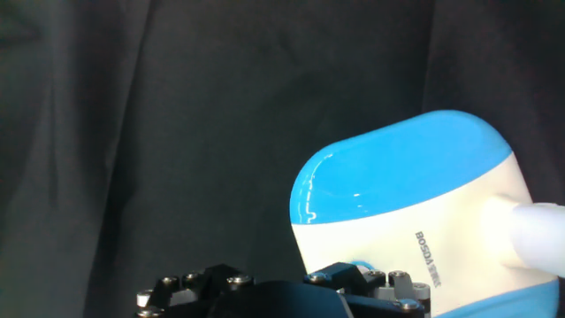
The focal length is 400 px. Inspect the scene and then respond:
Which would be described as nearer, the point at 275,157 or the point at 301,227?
the point at 301,227

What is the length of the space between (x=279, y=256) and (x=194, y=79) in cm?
13.7

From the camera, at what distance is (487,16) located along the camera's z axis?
291 mm

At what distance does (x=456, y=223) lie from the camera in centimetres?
24.9

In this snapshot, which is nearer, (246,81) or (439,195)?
(439,195)

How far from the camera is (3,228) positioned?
0.27 m

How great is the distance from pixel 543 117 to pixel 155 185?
0.917 ft

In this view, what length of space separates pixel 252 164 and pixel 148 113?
80 mm

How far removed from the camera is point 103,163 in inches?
10.82

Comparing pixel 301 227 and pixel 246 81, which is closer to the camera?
pixel 301 227

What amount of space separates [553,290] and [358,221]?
13.6 cm

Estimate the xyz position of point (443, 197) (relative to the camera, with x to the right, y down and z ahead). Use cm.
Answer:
(10.2, 2.5, 25.2)

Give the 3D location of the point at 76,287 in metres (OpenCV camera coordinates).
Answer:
(-0.138, 0.086, 0.270)

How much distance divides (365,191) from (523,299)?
0.12 metres

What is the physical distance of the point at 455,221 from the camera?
0.25 meters

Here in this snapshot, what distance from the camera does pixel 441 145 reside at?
0.26 meters

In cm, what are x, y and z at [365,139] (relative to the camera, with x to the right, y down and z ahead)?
(5.5, -1.3, 26.6)

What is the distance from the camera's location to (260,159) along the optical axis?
0.28 meters

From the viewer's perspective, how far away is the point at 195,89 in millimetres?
281

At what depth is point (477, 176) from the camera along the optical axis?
25.6 cm

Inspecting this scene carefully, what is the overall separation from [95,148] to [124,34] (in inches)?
3.22
